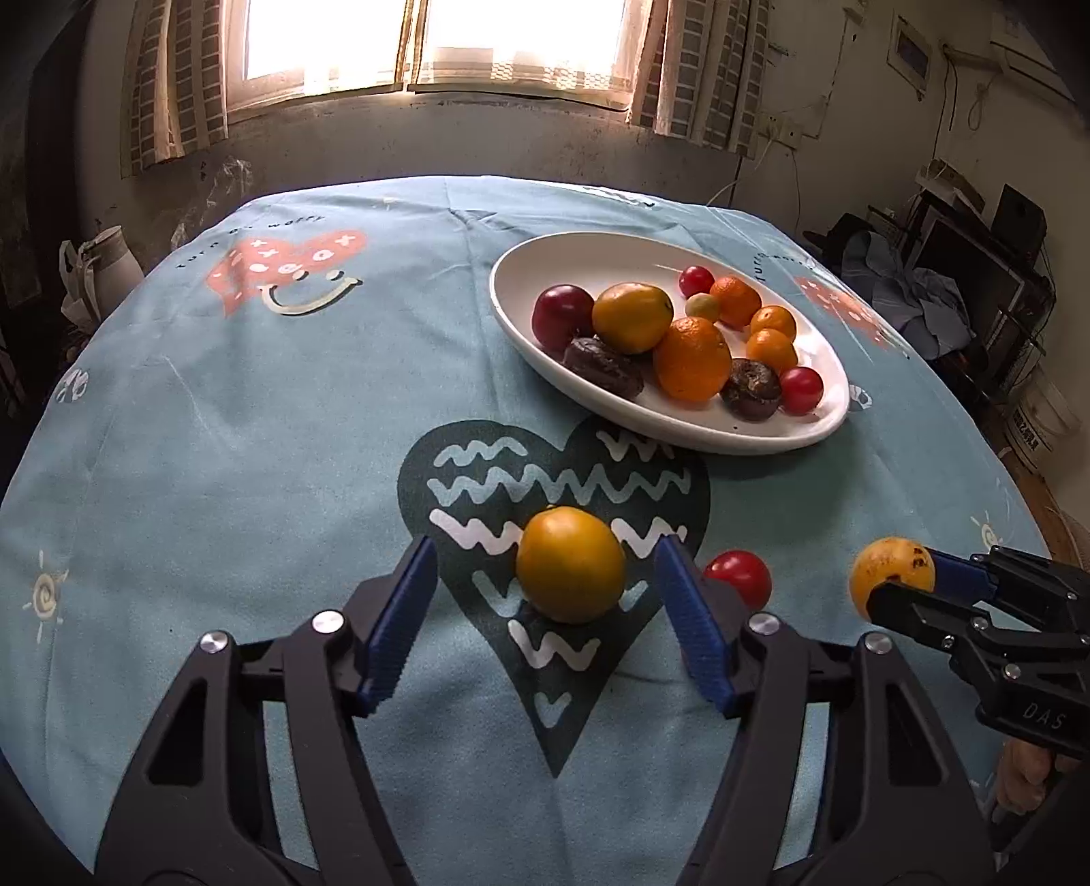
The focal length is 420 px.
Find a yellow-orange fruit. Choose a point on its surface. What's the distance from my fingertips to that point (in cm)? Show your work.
Where the fingertips would meet: at (544, 541), depth ≈ 13.1 cm
Yellow-orange fruit: at (572, 563), depth ≈ 12.9 cm
Forward = object depth - fingertip depth = 12.9 - 13.1 = -0.2 cm
Right of the fingertips ≈ 0.9 cm
Down from the fingertips ≈ 0.7 cm
Distance = √(forward² + right² + down²) = √((-0.2)² + 0.9² + 0.7²) = 1.2 cm
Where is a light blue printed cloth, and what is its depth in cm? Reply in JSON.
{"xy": [239, 422], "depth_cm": 17.3}
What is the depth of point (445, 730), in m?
0.11
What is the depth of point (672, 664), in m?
0.14
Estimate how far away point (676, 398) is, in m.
0.23
